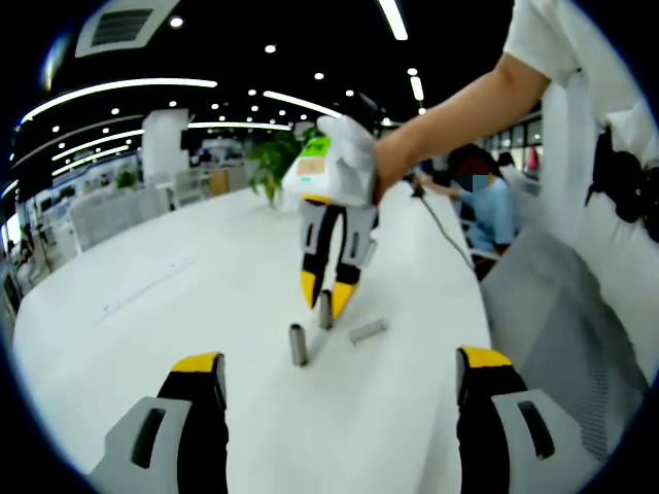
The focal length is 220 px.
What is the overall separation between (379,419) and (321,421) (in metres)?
0.053

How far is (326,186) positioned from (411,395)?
21.3cm

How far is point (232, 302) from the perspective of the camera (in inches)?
12.05

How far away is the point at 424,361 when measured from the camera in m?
0.218

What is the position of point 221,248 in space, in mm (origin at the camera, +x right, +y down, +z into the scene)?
(-274, -10, 473)

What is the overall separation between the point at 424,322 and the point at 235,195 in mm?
1126

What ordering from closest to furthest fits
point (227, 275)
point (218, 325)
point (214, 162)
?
point (218, 325) → point (227, 275) → point (214, 162)

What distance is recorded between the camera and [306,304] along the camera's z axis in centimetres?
31.5

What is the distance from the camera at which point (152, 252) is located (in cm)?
43.6

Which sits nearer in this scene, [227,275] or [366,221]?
[366,221]

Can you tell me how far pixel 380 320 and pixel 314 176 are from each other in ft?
0.673

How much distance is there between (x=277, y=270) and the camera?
0.398 m

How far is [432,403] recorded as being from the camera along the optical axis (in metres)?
0.166

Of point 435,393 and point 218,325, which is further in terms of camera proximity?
point 218,325

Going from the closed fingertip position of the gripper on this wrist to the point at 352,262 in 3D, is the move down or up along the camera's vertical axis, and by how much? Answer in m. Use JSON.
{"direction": "up", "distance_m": 0.048}

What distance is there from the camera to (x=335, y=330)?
0.881ft

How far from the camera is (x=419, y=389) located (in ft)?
0.606

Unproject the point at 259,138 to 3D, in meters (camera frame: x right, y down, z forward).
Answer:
(-2.188, -3.256, 5.372)

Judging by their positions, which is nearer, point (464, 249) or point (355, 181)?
point (355, 181)

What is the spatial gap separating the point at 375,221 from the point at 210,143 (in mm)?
5868

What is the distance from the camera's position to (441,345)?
23.9 centimetres

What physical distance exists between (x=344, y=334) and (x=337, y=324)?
0.069 feet

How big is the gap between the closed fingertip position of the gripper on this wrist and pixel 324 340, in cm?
14.7

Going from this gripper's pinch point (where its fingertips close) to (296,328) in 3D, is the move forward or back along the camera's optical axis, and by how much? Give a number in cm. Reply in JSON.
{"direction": "forward", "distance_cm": 8.2}

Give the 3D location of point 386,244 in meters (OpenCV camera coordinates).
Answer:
(0.120, -0.020, 0.519)

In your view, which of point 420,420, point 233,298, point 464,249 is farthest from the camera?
point 464,249

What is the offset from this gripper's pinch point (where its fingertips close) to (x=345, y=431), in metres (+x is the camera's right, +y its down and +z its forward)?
(0.004, 0.101, 0.031)
